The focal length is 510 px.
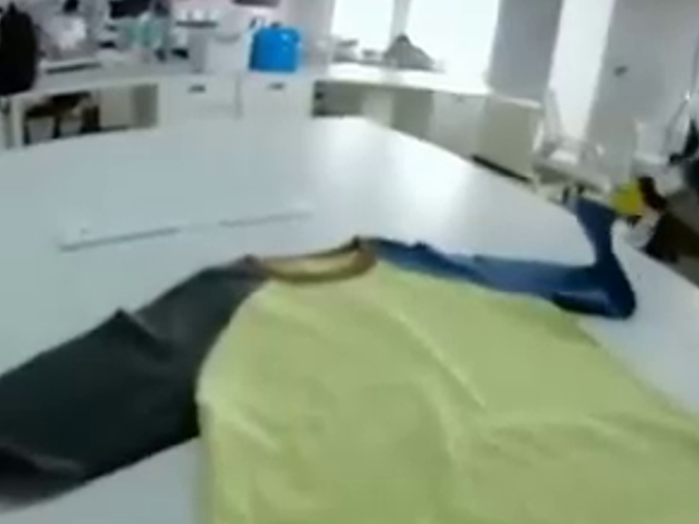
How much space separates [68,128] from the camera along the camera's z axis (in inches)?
162.83

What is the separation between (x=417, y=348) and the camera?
0.373 meters

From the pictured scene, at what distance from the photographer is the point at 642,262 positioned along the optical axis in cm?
64.3

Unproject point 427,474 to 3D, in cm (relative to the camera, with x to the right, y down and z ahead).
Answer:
(4.3, 11.7, 26.2)

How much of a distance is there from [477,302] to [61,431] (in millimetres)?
351

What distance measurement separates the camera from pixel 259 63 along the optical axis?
253.8cm

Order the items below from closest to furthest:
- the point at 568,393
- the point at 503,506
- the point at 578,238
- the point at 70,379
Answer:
the point at 503,506 → the point at 70,379 → the point at 568,393 → the point at 578,238

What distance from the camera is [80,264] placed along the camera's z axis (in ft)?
1.468

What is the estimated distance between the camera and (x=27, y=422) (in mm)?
255

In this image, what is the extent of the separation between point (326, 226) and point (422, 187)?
24.7cm

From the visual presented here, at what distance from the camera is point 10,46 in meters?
1.695

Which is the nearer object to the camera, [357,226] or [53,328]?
[53,328]

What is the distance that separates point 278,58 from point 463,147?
1389mm

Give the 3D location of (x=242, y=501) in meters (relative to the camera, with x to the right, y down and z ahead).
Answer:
(-0.055, 0.118, 0.232)

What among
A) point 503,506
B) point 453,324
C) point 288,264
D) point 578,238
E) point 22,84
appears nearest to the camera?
point 503,506

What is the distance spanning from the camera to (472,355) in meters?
0.373

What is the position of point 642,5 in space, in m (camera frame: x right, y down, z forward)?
(2.696, -2.610, 3.849)

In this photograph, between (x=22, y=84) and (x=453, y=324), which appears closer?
(x=453, y=324)

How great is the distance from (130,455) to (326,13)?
6.652 meters

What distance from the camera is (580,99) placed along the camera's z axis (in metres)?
4.101

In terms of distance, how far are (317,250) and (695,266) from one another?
233.0 centimetres

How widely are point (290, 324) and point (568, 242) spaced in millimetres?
439

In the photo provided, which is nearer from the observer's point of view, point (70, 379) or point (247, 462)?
point (247, 462)
